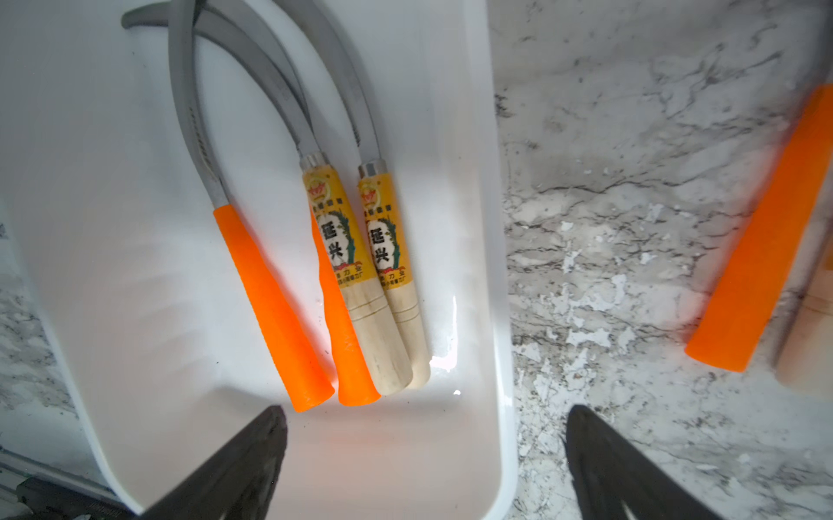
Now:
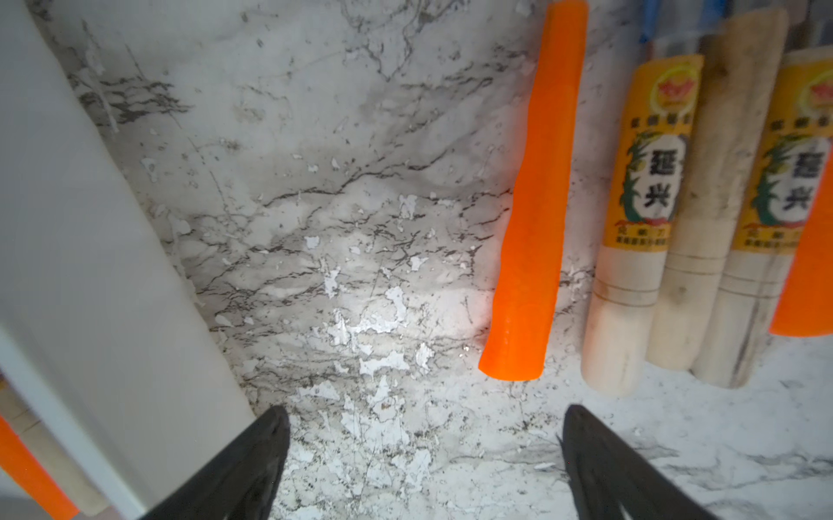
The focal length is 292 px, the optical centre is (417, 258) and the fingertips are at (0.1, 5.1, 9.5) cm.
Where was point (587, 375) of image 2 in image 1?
[787, 380]
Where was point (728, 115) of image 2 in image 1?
out of view
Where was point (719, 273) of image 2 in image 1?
out of view
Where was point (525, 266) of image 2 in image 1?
[748, 277]
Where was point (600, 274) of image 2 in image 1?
[817, 294]
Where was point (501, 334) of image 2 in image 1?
[717, 328]
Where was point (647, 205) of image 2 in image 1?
out of view
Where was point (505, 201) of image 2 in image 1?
[735, 222]
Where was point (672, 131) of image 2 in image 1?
out of view
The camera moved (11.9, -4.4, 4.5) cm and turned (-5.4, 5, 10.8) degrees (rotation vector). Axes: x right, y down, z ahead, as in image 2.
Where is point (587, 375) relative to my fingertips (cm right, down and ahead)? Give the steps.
Match in image 1: (787, 380)
Lens distortion: small
Without the rotation = (787, 380) rotated by (5.4, -5, -10.8) degrees = (732, 279)
Disparity in x = 732 - 587 = 145 px
Pixels from centre = 732 - 417 = 315 px
Depth = (focal length × move right - pixels from centre × move ahead) / disparity = (292 × 11.9 - 315 × 4.5) / 145 = (3474.8 - 1417.5) / 145 = 2057.3 / 145 = 14.2 cm
Right of the camera ≈ 8.3 cm
Down from the camera ≈ 5.3 cm
From the fingertips = (right, down, depth) - fingertips = (8.3, 5.3, 14.2) - (0.1, 5.1, 9.5) = (8.2, 0.2, 4.7) cm
Would the fingertips close on that exact spot? no
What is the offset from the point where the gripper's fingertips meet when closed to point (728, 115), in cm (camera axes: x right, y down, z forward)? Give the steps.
Match in image 1: out of view, so can't triangulate
Depth ≈ 10.2 cm
Right of the camera ≈ 10.9 cm
Down from the camera ≈ -4.7 cm
From the fingertips = (right, down, depth) - fingertips = (10.9, -4.7, 10.2) - (0.1, 5.1, 9.5) = (10.8, -9.8, 0.7) cm
Would the fingertips close on that exact spot? no
